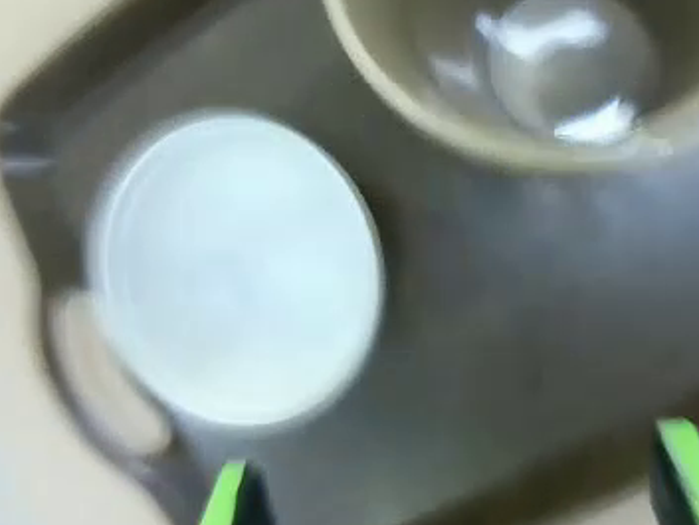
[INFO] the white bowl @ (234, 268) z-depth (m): 0.294
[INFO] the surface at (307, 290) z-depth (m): 0.287
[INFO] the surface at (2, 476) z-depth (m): 0.351
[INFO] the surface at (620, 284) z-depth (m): 0.274
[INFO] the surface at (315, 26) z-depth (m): 0.285
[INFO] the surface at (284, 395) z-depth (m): 0.296
